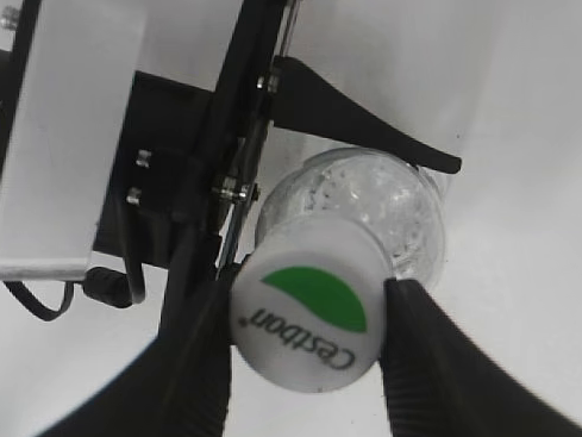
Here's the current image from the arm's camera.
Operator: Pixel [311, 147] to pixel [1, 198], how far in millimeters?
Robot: Close to 170 millimeters.
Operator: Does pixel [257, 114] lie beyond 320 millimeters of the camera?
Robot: nope
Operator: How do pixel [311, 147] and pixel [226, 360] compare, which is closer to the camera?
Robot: That would be pixel [226, 360].
